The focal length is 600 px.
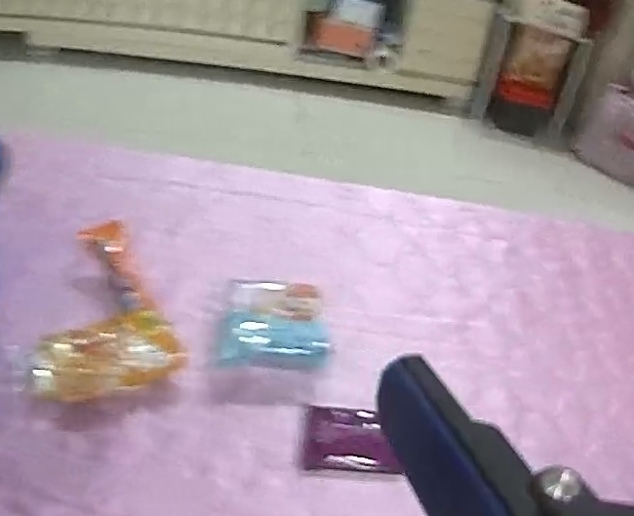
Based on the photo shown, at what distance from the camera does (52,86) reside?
144.1 cm

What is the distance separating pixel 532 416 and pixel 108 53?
5.278 ft

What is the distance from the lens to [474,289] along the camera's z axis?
54.3cm

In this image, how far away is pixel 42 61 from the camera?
5.044ft

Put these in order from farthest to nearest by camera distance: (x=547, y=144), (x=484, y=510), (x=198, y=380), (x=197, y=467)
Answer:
1. (x=547, y=144)
2. (x=198, y=380)
3. (x=197, y=467)
4. (x=484, y=510)

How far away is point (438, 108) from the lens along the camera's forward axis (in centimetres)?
176.3

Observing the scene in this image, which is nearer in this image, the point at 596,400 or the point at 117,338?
the point at 117,338

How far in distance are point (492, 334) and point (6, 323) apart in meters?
0.397

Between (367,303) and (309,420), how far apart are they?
131 millimetres

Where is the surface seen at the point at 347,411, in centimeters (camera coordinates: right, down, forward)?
(2.5, 10.6, 41.1)

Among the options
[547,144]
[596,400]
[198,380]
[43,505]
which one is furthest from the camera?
[547,144]

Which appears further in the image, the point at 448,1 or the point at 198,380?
the point at 448,1

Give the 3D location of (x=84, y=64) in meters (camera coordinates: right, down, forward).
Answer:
(-0.656, -0.559, 1.558)

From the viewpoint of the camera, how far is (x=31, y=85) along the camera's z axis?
4.696ft

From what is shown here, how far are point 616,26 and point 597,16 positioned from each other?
0.091 meters

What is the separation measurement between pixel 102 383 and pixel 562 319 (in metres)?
0.410

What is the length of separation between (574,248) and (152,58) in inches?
55.73

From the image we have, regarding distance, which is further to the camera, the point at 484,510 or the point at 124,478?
the point at 124,478

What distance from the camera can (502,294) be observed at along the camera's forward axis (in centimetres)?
54.4

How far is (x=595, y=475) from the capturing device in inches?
16.27

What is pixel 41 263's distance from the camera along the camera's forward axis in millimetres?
447

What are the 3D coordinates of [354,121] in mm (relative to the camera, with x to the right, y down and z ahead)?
(110, -364, 1598)

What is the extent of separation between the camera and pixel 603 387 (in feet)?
1.576
